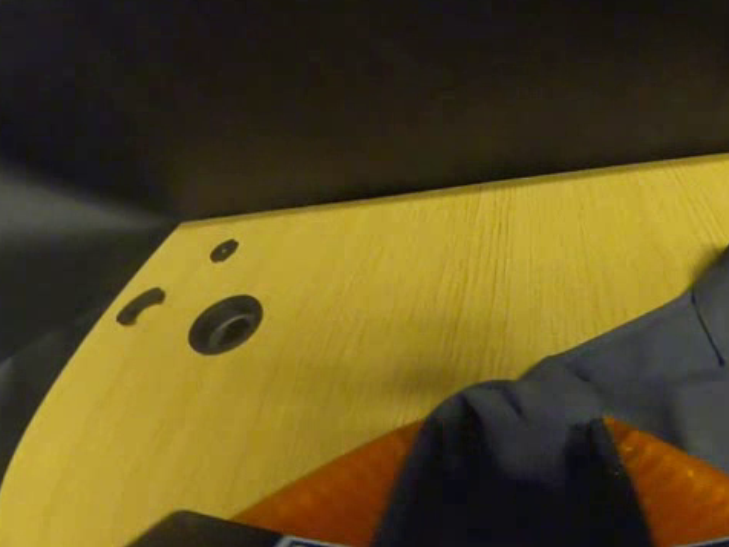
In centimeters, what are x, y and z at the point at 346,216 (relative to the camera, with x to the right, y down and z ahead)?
(-1.3, -4.3, 33.6)

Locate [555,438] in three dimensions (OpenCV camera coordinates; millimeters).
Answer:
(60, 66, 150)

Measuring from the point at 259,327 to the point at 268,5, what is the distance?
197 millimetres

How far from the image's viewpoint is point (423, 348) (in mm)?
229

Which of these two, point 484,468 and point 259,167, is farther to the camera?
point 259,167

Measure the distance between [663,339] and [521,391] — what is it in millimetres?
64

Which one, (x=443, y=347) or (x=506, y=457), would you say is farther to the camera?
(x=443, y=347)

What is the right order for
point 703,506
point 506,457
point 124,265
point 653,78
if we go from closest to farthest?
point 703,506, point 506,457, point 653,78, point 124,265

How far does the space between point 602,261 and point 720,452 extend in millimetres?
129

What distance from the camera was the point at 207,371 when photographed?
0.272m

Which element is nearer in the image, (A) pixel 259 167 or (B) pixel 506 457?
(B) pixel 506 457

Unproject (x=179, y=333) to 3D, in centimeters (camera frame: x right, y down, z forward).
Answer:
(-12.4, 4.7, 30.9)

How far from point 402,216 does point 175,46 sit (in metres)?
0.186

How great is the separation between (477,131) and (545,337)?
0.466 feet

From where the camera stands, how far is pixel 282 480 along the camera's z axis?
20.0cm

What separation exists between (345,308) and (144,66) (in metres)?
0.203

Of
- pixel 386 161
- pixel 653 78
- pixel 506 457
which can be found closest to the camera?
pixel 506 457

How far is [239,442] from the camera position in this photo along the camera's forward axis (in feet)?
0.740

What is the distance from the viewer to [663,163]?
25.6cm

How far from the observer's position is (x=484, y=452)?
157mm

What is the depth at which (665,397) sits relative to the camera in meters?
0.149

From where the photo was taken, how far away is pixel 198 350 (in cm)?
29.0

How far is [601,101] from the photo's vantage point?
0.746 feet
